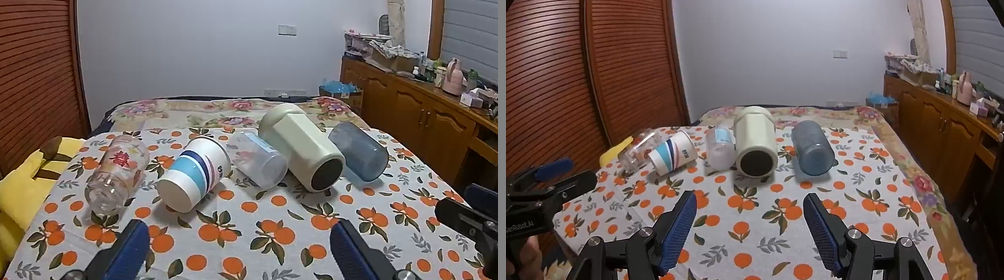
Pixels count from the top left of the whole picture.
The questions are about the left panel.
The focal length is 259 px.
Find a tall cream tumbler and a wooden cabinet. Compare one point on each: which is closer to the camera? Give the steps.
Tall cream tumbler: pixel (302, 147), depth ≈ 34.4 cm
Wooden cabinet: pixel (424, 113), depth ≈ 135.4 cm
Comparison: 34.4 < 135.4
Closer to the camera: tall cream tumbler
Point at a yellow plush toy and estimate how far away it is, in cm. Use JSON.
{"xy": [20, 193], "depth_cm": 38.6}
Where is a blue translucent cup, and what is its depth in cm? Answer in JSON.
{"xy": [359, 151], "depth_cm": 37.6}
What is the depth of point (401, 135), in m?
1.59
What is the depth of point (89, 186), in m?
0.27
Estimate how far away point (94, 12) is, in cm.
173.4
